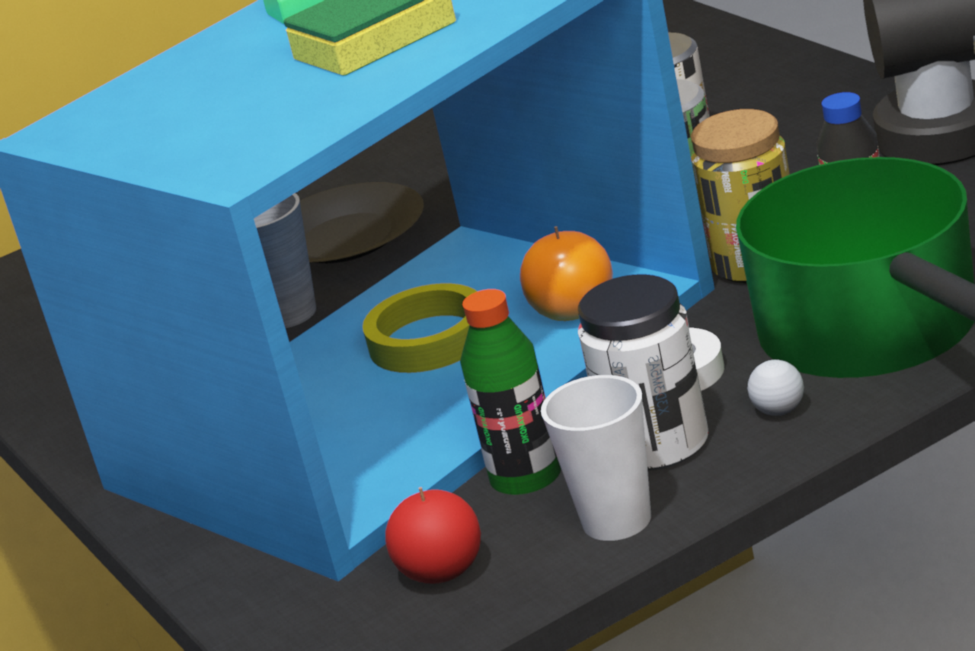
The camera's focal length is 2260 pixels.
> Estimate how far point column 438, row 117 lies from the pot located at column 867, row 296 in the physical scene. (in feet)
That's roughly 1.5 ft.
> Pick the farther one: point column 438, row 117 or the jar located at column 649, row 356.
My answer is point column 438, row 117.
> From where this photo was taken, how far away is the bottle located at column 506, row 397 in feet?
The bottle located at column 506, row 397 sits about 5.1 ft away.
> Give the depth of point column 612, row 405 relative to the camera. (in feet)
I'd estimate 5.0 ft.
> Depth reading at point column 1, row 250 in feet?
It's about 7.0 ft away.
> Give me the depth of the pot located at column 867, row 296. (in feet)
I'd say 5.3 ft.
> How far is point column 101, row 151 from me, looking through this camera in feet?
About 5.1 ft.
